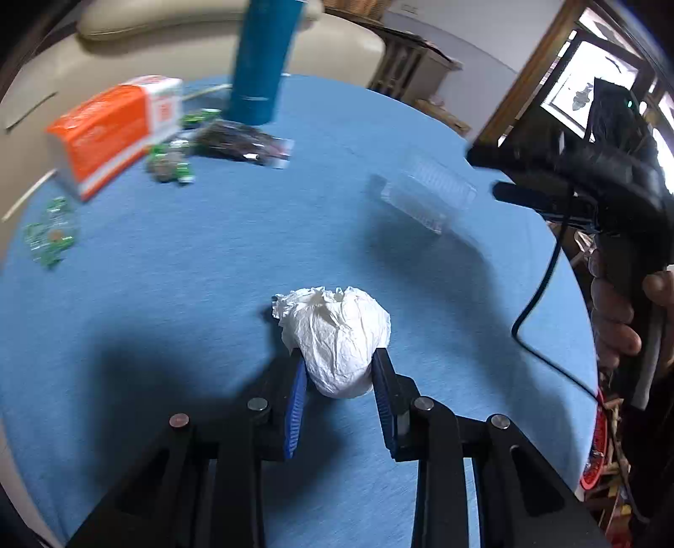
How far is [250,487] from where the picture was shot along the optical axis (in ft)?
0.144

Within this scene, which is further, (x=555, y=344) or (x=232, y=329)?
(x=555, y=344)

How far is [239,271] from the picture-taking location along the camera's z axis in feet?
0.497

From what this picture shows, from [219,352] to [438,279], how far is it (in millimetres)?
171

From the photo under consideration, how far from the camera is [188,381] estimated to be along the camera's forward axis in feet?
0.363

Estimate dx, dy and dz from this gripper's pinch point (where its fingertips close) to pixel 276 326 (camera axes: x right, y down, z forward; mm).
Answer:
(-33, -14, 11)

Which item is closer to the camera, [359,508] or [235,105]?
[359,508]

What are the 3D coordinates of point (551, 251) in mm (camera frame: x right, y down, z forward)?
(413, -74, 366)

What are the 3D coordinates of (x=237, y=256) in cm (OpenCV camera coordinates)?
(-6.3, -2.1, 15.6)

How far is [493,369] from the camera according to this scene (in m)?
0.176

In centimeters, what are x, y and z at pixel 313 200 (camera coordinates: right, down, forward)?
(-1.9, -7.4, 20.4)

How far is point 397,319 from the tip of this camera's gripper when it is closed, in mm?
59

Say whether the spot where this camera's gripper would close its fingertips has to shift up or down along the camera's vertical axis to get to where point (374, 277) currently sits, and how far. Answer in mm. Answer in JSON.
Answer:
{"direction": "up", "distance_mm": 43}

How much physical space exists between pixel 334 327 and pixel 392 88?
2052 mm

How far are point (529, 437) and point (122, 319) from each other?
1.045 feet

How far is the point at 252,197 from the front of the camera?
18.5 centimetres

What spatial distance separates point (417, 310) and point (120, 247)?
0.216 m

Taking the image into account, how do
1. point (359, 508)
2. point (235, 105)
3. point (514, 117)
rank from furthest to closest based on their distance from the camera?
point (514, 117) → point (235, 105) → point (359, 508)

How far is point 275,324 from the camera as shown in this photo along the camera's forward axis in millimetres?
142

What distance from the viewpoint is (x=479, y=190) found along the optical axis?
34.8 cm

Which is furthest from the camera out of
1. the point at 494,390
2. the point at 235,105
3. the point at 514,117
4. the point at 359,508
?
the point at 514,117

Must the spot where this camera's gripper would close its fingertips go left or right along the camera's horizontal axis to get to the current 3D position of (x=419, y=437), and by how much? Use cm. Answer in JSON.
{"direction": "right", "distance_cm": 2.6}

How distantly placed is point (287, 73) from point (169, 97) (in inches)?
14.76

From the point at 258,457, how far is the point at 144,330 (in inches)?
4.05

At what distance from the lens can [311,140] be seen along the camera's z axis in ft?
0.846

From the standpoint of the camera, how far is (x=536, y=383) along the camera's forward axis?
0.185 m

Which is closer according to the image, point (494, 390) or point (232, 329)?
point (232, 329)
